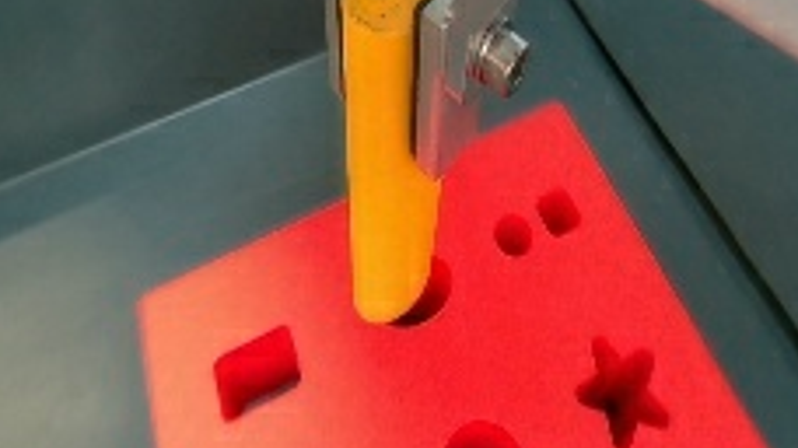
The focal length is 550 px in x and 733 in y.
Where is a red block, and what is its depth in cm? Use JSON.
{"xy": [547, 362], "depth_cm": 23.5}
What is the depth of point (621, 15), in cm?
35.9
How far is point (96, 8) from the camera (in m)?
0.321
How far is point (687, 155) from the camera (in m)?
0.325
